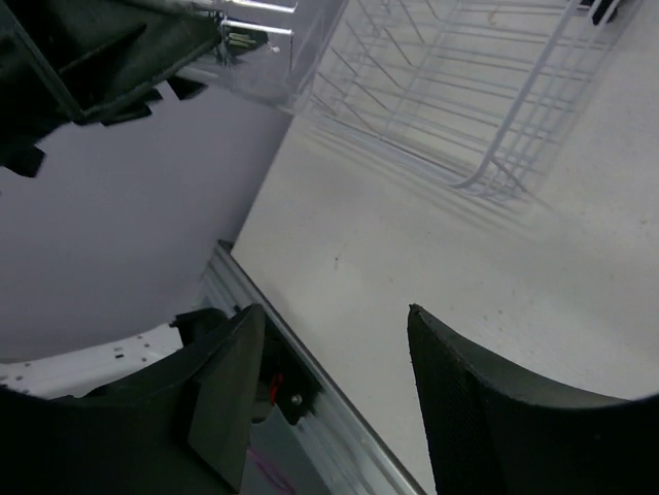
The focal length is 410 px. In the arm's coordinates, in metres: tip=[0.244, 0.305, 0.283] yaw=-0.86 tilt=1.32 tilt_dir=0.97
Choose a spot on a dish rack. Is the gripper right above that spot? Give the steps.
Dish rack: pixel (463, 90)
Where the gripper would land: (566, 351)
Offset right in the picture ~ -0.054 m
Offset up in the picture ~ 0.290 m
Picture right, in the arm's axes = (cos(yaw), sin(yaw)) = (cos(-0.86), sin(-0.86)) = (0.652, -0.758)
Picture up, in the arm's axes = (-sin(yaw), cos(yaw)) = (0.758, 0.652)
Move = offset right * picture right + offset up * picture up = -0.054 * (0.652, -0.758) + 0.290 * (0.758, 0.652) = (0.185, 0.230) m
Goal = tip + move = (0.244, 0.305) + (0.185, 0.230) = (0.429, 0.535) m
Distance to move = sqrt(0.185**2 + 0.230**2) = 0.295 m
Lined up (within 0.02 m)? 0.295 >= 0.02, so no
